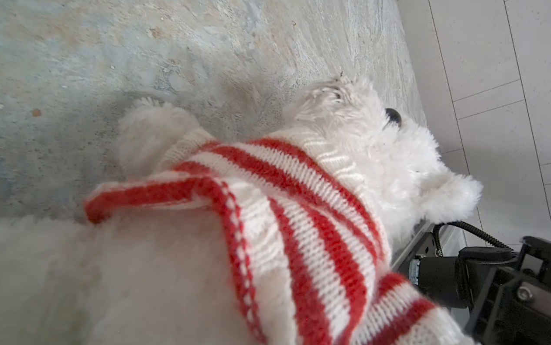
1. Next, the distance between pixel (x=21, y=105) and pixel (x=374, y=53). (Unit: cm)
43.7cm
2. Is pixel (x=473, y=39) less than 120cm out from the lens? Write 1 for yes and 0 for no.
1
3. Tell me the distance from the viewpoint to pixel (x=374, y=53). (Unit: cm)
45.7cm
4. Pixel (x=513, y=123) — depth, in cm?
53.8cm
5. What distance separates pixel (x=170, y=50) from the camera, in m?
0.215m
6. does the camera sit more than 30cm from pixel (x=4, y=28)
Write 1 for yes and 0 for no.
0
